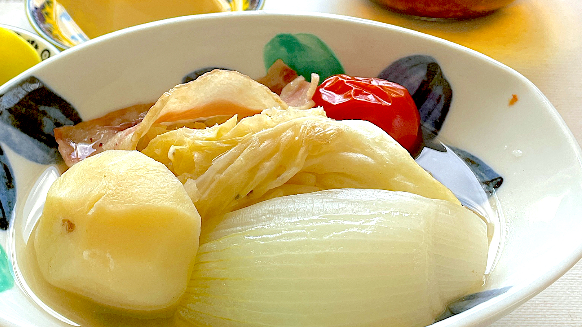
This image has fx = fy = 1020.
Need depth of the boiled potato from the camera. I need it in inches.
9.7 inches
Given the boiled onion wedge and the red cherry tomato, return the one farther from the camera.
The red cherry tomato
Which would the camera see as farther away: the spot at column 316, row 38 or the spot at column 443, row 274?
The spot at column 316, row 38
